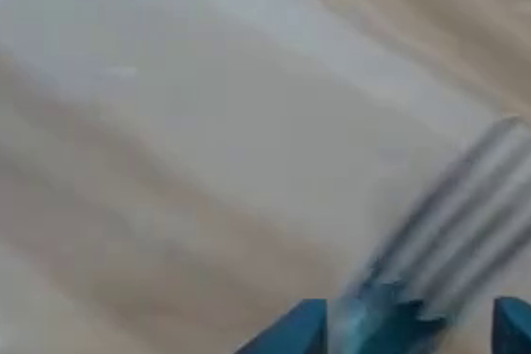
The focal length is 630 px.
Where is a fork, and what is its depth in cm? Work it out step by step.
Pixel: (490, 206)
Edges: (391, 234), (468, 305)
Apparent size = √((468 - 391)² + (305 - 234)²) = 105 px
True size ≈ 2.4 cm
Distance from the camera = focal length × true size / apparent size = 630 × 2.4 / 105 = 14.4 cm
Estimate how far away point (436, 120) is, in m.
0.144
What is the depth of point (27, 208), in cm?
13.4
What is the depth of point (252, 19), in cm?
14.0
